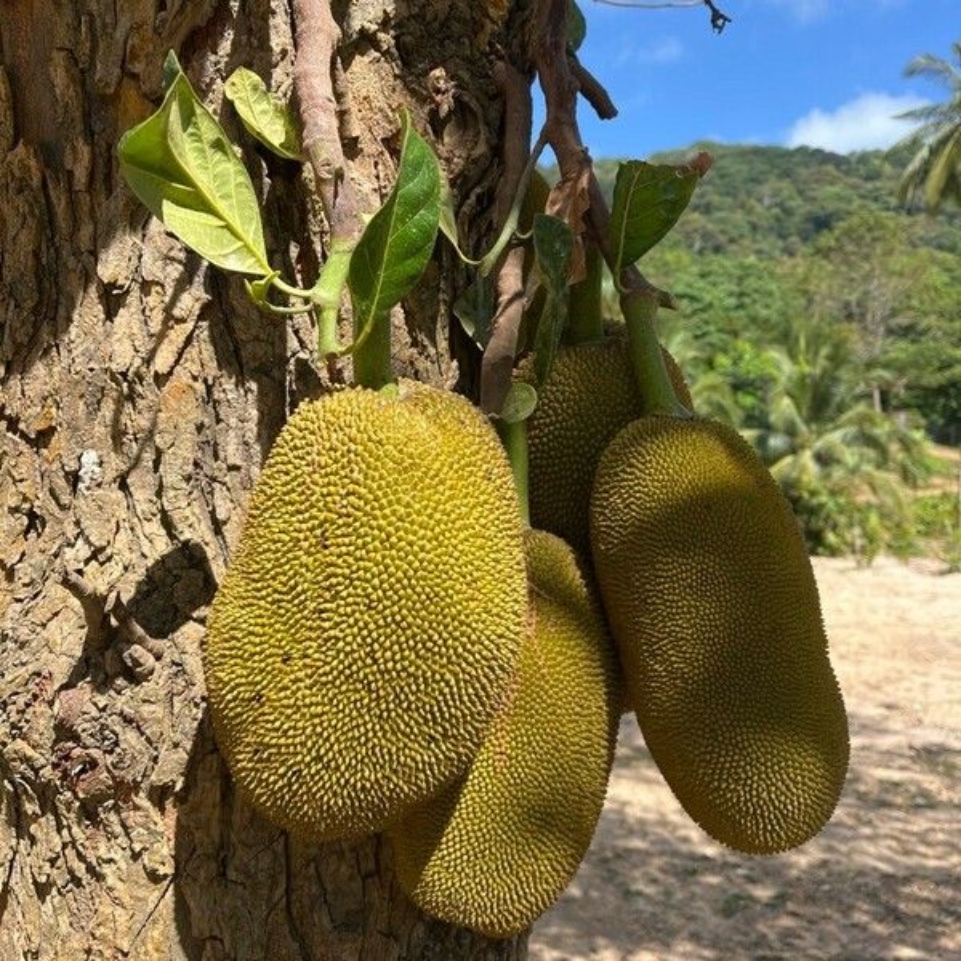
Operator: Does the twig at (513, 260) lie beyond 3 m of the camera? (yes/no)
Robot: No
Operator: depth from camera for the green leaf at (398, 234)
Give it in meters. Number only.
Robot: 1.28
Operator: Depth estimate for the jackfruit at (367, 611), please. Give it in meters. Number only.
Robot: 1.24
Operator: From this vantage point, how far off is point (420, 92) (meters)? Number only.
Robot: 1.41
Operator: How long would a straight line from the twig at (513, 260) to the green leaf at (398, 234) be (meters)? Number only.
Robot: 0.15
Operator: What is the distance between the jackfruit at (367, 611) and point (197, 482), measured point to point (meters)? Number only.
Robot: 0.20
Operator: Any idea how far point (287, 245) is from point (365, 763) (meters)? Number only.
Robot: 0.43
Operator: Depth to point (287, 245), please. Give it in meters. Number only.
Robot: 1.36
